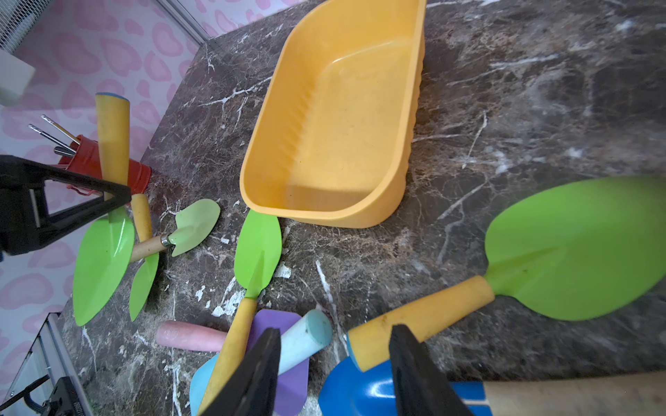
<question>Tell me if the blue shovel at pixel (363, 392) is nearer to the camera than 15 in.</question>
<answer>Yes.</answer>
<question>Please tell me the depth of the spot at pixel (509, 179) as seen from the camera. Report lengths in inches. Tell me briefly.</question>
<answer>That's 7.2 in.</answer>
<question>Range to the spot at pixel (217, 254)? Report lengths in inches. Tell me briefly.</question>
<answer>I'd estimate 12.4 in.</answer>
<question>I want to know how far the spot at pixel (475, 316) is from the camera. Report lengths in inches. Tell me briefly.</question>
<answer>Depth: 6.5 in.</answer>
